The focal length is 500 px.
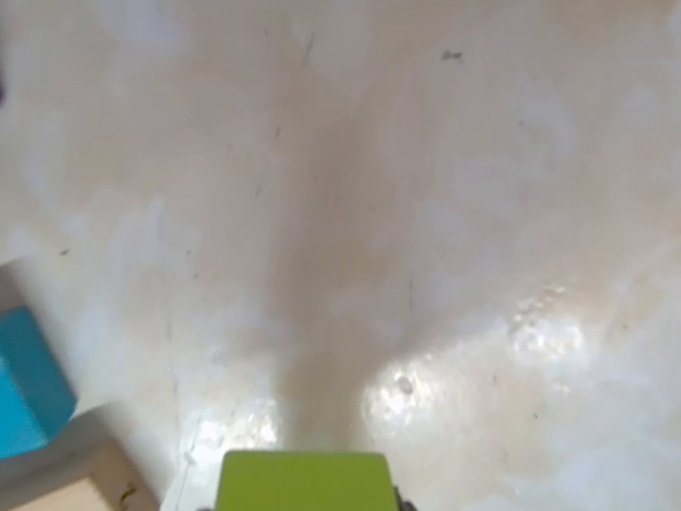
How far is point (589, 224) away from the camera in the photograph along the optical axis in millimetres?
109

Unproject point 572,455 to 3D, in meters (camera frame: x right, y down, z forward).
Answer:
(0.056, 0.045, 0.126)

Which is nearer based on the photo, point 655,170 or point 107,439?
point 655,170

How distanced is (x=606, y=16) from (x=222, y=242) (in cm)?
8.7

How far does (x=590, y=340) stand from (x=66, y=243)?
0.12 metres

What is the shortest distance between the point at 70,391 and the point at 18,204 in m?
0.05

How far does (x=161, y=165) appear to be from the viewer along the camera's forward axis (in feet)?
0.35

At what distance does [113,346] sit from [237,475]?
0.182 ft

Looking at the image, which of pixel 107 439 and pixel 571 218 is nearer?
pixel 571 218

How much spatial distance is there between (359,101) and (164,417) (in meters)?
0.09

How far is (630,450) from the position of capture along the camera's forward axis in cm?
12.5

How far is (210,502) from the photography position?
13.6 centimetres

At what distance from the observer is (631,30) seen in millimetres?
97

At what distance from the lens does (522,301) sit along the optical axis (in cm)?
11.4

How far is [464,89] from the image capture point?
0.10m

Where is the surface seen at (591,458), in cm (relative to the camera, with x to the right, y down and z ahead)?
(6.0, 4.6, 12.6)

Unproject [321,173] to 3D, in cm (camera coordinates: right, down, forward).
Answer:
(-0.5, -1.7, 10.7)

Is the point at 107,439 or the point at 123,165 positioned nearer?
the point at 123,165

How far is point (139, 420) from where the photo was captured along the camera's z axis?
0.13 meters

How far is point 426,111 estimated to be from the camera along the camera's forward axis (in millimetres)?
103

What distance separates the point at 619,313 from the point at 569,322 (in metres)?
0.01
